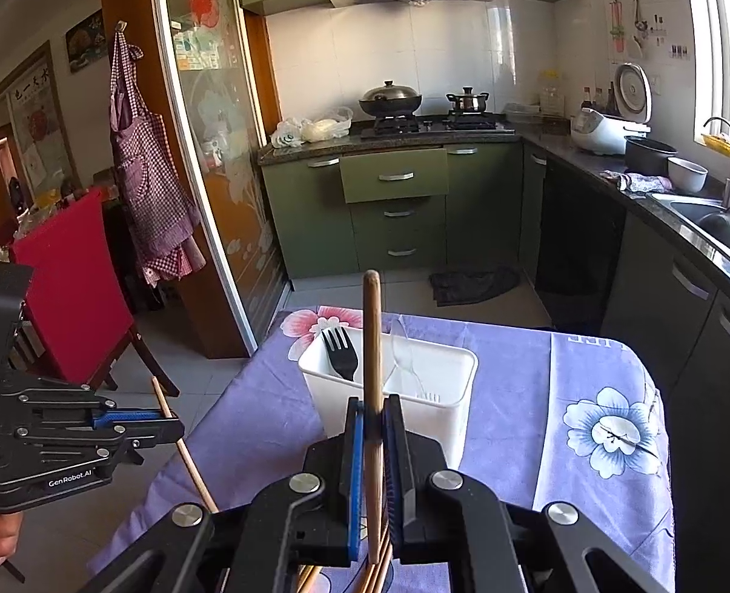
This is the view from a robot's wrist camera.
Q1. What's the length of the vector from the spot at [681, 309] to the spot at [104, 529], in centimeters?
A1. 194.8 cm.

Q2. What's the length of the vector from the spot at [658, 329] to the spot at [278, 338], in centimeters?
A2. 88.5 cm.

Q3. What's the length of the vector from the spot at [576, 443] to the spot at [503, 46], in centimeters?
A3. 226.6 cm.

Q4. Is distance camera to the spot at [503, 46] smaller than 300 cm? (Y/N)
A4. Y.

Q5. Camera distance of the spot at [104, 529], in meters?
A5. 0.952 m.

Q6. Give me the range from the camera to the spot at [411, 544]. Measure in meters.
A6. 0.066 m.

